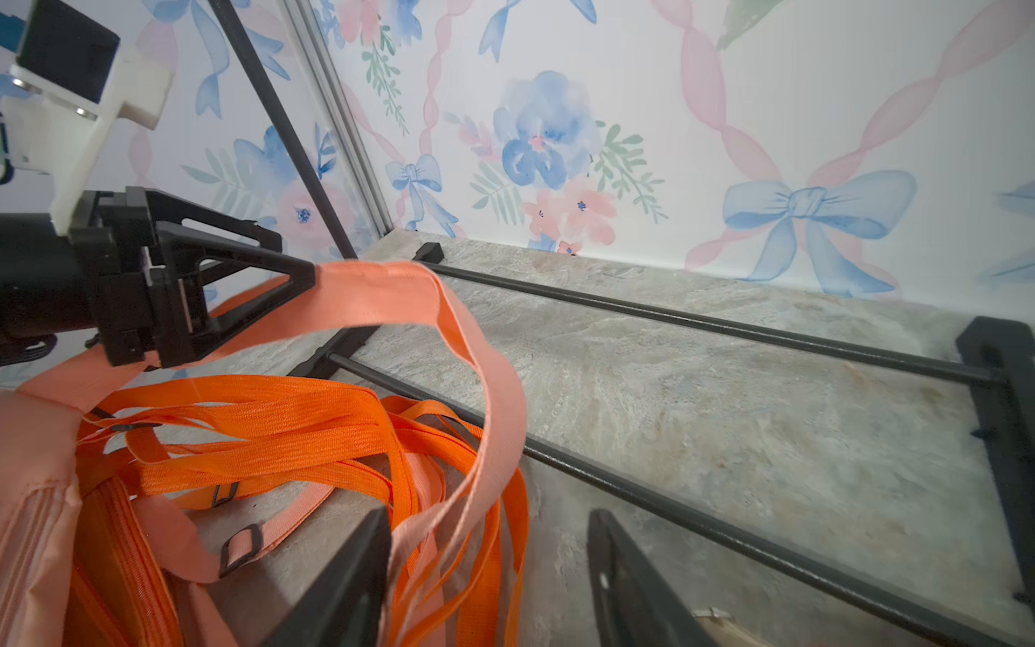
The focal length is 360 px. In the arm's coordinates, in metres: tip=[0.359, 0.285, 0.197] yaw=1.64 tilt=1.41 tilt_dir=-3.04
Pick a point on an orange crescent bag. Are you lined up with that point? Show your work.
Orange crescent bag: at (135, 567)
Going straight down, the gripper lands: below the image
Error right in the image ≈ -0.265 m
Error up in the image ≈ 0.053 m
Image right, in the arm's axes = (cos(yaw), sin(yaw)) = (cos(1.64), sin(1.64)) = (-0.069, 0.998)
Image up, in the arm's axes = (-sin(yaw), cos(yaw)) = (-0.998, -0.069)
Move = error right × image right + error up × image up = -0.265 × (-0.069, 0.998) + 0.053 × (-0.998, -0.069) = (-0.035, -0.268) m
Goal = tip + move = (0.359, 0.285) + (-0.035, -0.268) = (0.324, 0.017) m
Distance to move = √((-0.035)² + (-0.268)²) = 0.270 m
Lined up (within 0.02 m)? 0.270 ≥ 0.02, so no
